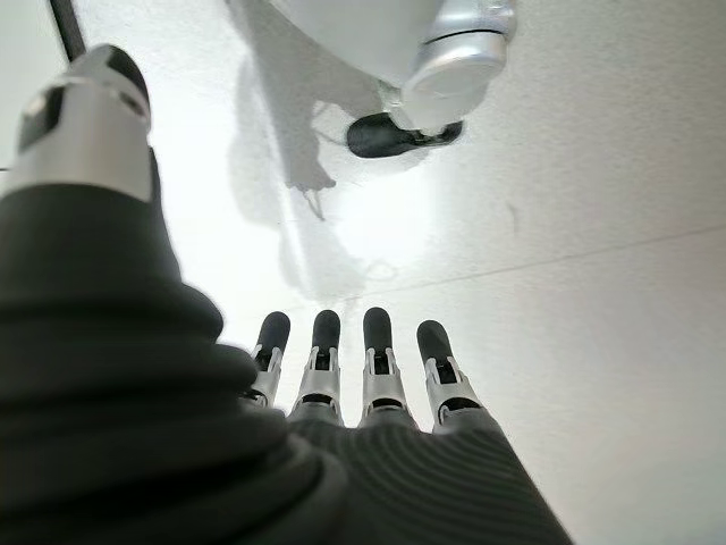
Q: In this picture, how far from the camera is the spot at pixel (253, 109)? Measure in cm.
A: approximately 57 centimetres
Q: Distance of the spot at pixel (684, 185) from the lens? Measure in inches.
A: approximately 24 inches
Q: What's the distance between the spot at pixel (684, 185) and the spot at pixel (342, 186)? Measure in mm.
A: approximately 566 millimetres
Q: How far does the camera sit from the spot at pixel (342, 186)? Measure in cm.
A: approximately 59 centimetres
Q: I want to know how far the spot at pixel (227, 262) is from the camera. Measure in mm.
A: approximately 612 millimetres
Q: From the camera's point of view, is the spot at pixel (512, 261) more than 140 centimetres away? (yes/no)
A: no
